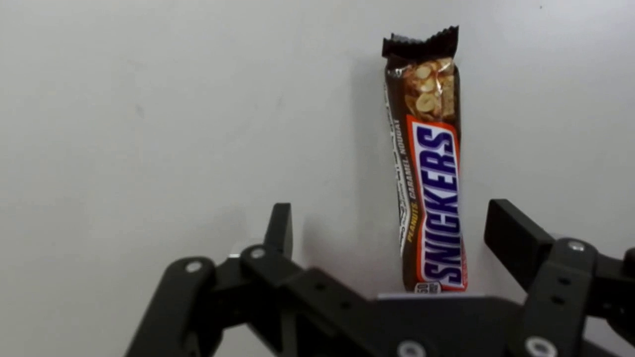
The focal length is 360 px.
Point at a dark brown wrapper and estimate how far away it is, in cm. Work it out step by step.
Location: (422, 71)
Edges: (395, 161), (459, 159)
Apparent span = sqrt((459 - 395)**2 + (161 - 159)**2) = 64 px
Physical span ~ 2.8 cm
Distance from the camera = focal length * physical span / apparent span = 360 * 2.8 / 64 = 15.7 cm
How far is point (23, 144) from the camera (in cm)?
16.4
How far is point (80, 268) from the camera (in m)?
0.179
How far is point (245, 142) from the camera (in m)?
0.172
